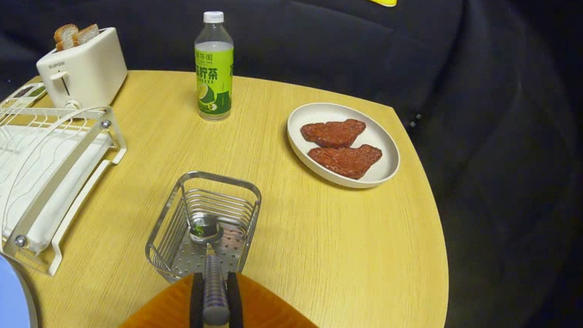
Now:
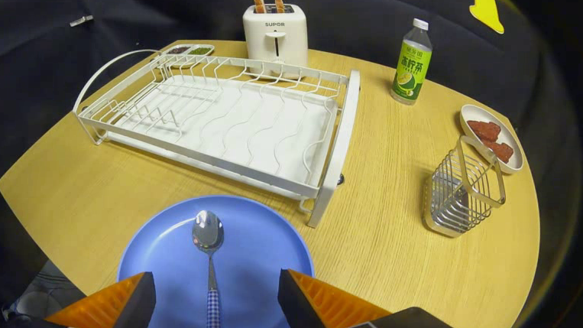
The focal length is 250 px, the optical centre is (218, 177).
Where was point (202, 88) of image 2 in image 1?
[14, 137]
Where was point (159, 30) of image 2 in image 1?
[26, 64]
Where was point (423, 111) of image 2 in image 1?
[238, 124]
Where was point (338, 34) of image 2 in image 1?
[173, 48]
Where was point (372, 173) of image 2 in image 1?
[119, 218]
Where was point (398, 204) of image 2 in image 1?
[137, 255]
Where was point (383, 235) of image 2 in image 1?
[110, 289]
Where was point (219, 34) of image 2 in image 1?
hidden
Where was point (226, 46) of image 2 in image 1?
hidden
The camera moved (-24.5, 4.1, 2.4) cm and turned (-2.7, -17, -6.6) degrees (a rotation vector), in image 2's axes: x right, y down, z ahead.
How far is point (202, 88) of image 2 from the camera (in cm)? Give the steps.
In image 1: (14, 137)
Lens distortion: too large to triangulate
Depth ≈ 46.4 cm
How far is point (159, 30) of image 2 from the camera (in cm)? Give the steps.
In image 1: (26, 64)
Lens distortion: too large to triangulate
Depth ≈ 75.1 cm
